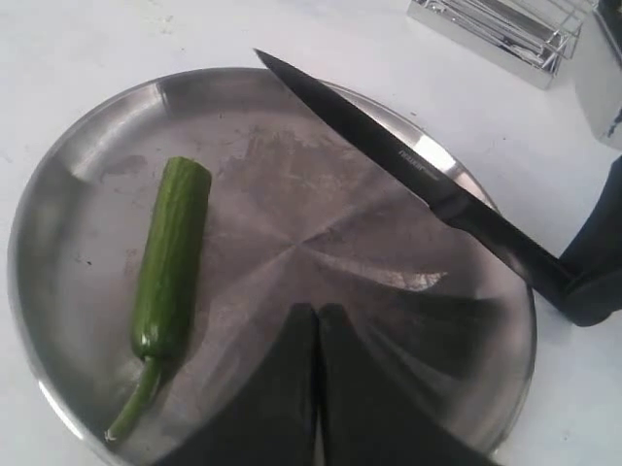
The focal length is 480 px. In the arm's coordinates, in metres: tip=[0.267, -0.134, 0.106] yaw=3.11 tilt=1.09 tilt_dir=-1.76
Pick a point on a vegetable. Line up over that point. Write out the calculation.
Vegetable: at (170, 256)
Going straight down, the gripper lands at: (247, 438)
Error right in the image ~ -0.043 m
Error up in the image ~ 0.067 m
Image right, in the arm's axes = (cos(yaw), sin(yaw)) = (cos(3.11), sin(3.11)) = (-1.000, 0.032)
Image up, in the arm's axes = (-sin(yaw), cos(yaw)) = (-0.032, -1.000)
Move = error right * image right + error up * image up = -0.043 * (-1.000, 0.032) + 0.067 * (-0.032, -1.000) = (0.041, -0.068) m
Target = tip + move = (0.267, -0.134) + (0.041, -0.068) = (0.308, -0.202) m
Distance to move = sqrt(0.041**2 + (-0.068)**2) = 0.079 m
Lined up to begin with (within 0.02 m)? 0.079 >= 0.02, so no
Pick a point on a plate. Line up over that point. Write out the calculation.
Plate: at (58, 194)
Going straight down, the gripper lands at: (247, 438)
Error right in the image ~ -0.099 m
Error up in the image ~ 0.099 m
Image right, in the arm's axes = (cos(yaw), sin(yaw)) = (cos(3.11), sin(3.11)) = (-1.000, 0.032)
Image up, in the arm's axes = (-sin(yaw), cos(yaw)) = (-0.032, -1.000)
Move = error right * image right + error up * image up = -0.099 * (-1.000, 0.032) + 0.099 * (-0.032, -1.000) = (0.096, -0.102) m
Target = tip + move = (0.267, -0.134) + (0.096, -0.102) = (0.363, -0.236) m
Distance to move = sqrt(0.096**2 + (-0.102)**2) = 0.140 m
Lined up to begin with (within 0.02 m)? 0.140 >= 0.02, so no
